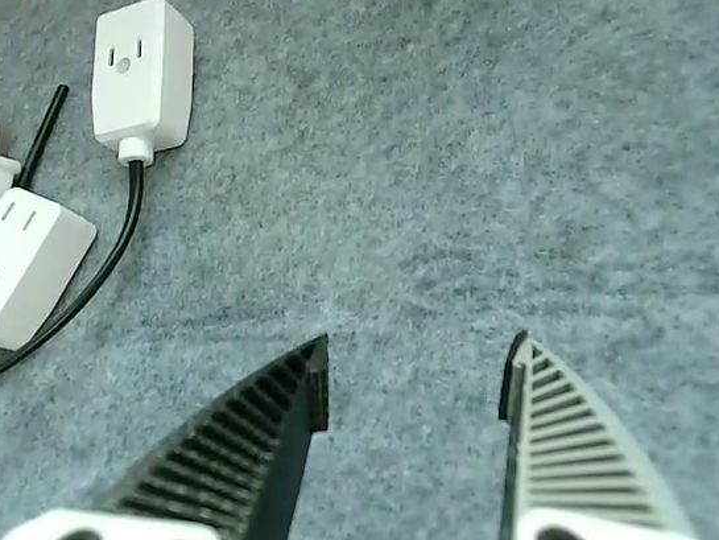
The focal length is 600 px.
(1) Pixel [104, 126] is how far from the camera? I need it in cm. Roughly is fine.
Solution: 19 cm.
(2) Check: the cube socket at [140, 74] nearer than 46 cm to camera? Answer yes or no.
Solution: Yes.
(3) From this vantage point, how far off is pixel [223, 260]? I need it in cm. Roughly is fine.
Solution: 18 cm.
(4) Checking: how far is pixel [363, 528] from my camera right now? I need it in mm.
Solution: 144 mm.
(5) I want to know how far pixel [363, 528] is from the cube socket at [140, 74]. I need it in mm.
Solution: 153 mm.
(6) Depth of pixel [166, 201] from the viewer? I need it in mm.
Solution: 196 mm.
